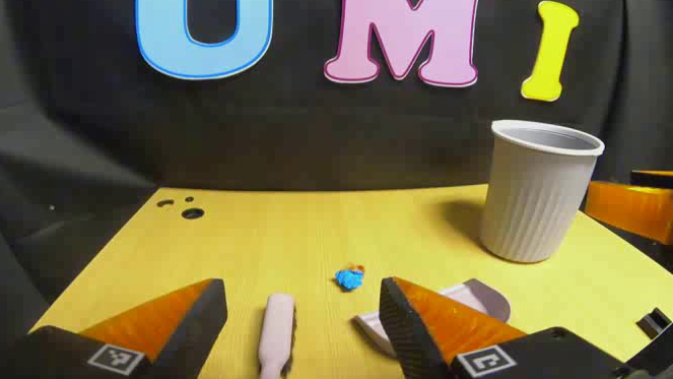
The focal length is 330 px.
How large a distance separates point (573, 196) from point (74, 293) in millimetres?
802

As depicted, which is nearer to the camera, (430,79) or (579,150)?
(579,150)

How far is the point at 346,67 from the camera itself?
56.8 centimetres

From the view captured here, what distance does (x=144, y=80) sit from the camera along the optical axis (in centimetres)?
52.7

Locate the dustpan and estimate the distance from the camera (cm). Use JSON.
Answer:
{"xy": [477, 297], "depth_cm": 44.5}

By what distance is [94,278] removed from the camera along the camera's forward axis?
0.412m

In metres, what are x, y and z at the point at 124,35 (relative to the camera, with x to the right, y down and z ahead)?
(-0.407, -0.324, 0.458)

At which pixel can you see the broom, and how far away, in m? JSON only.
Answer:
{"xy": [273, 360], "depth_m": 0.315}

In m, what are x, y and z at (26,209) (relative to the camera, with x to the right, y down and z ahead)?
(-0.668, 0.093, 0.472)

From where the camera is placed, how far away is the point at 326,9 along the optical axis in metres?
0.495

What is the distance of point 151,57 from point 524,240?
2.553 ft

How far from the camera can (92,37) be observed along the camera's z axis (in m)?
0.442

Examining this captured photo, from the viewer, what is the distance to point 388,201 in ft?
2.425

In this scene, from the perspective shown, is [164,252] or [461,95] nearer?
[164,252]

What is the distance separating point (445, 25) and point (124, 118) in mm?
701

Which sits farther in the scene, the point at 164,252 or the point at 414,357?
the point at 164,252

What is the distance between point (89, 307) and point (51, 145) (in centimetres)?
45.2

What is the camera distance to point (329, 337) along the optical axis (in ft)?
1.278

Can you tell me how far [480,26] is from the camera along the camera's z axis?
0.544 metres

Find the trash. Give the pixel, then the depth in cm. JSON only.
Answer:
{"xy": [349, 277], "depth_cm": 47.8}
